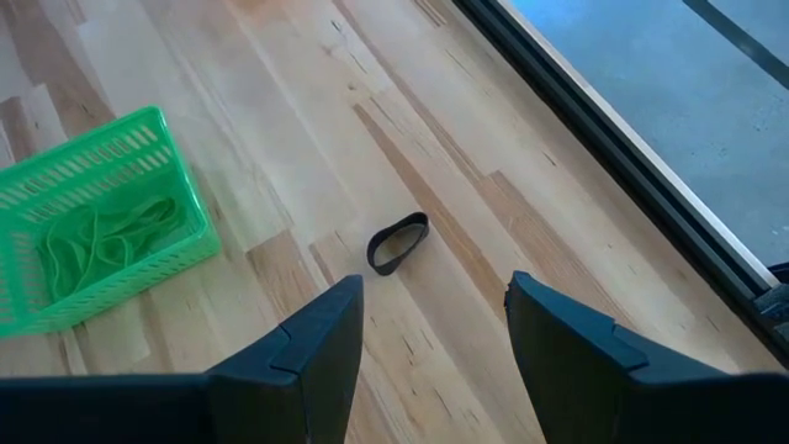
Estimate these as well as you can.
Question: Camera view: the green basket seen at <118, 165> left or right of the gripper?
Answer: left

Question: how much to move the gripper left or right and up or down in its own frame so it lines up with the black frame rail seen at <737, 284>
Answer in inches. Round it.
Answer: right by 9 inches / down by 3 inches

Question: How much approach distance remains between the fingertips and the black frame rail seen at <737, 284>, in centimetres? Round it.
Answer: around 15 centimetres

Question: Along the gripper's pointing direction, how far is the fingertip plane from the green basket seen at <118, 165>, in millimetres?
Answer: around 203 millimetres

